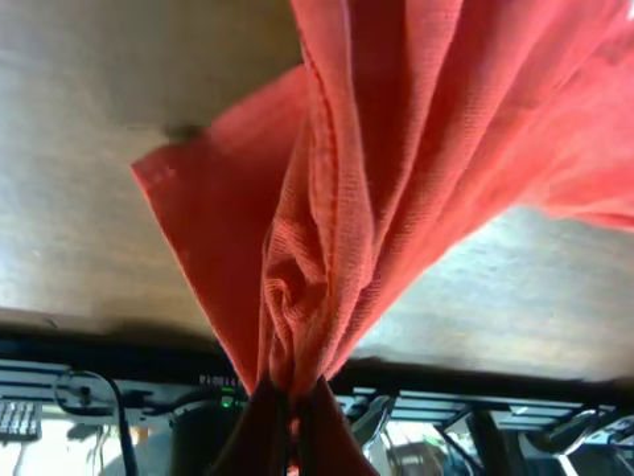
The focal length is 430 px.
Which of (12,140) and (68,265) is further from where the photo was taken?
(68,265)

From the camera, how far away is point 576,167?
8.71 inches

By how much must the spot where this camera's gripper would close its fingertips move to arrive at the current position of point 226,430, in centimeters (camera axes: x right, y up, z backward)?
(-5.2, -8.7, -17.0)

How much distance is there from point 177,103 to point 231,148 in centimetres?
2.9

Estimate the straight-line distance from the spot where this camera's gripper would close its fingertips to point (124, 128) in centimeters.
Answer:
13.7

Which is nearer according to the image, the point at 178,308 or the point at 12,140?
the point at 12,140

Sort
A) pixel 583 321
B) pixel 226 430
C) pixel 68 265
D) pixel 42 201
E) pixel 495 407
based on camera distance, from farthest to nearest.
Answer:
1. pixel 495 407
2. pixel 583 321
3. pixel 226 430
4. pixel 68 265
5. pixel 42 201

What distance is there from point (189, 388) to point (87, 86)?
0.194 m

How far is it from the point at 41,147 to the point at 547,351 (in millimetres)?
393

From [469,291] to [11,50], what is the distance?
278 millimetres

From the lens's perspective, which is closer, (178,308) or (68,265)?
(68,265)

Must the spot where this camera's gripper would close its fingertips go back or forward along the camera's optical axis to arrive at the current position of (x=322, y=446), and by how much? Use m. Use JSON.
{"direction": "back", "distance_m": 0.033}

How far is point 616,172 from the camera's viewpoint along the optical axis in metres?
0.228

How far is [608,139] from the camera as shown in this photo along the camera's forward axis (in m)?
0.214

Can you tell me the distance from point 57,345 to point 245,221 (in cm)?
17.2

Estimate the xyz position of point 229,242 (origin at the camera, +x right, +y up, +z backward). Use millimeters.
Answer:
(-39, -2, -189)

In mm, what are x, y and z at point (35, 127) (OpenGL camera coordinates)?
(-116, 45, -170)

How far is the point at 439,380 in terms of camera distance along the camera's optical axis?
0.370 meters

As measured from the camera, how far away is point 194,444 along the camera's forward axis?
10.03 inches

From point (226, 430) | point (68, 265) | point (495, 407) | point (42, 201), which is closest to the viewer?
point (42, 201)

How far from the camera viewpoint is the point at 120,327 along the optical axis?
27.1 cm

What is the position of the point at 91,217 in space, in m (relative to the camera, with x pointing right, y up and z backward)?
(-0.111, 0.010, -0.206)

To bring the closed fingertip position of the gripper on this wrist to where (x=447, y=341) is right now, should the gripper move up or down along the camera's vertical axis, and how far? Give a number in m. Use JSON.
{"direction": "down", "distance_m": 0.047}

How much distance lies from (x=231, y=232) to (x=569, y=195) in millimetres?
179

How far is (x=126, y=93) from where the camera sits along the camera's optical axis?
166 mm

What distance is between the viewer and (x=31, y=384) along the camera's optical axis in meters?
0.267

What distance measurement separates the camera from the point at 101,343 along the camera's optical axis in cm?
28.0
